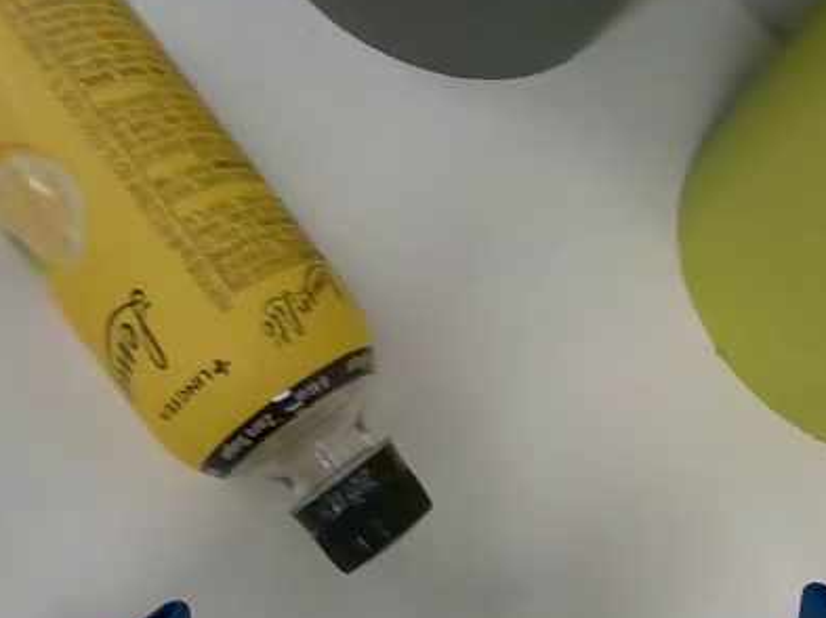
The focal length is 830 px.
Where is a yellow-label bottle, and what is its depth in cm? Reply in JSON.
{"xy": [152, 234], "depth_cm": 18.9}
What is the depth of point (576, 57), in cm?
34.3
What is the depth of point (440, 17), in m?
0.287
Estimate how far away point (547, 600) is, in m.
0.261
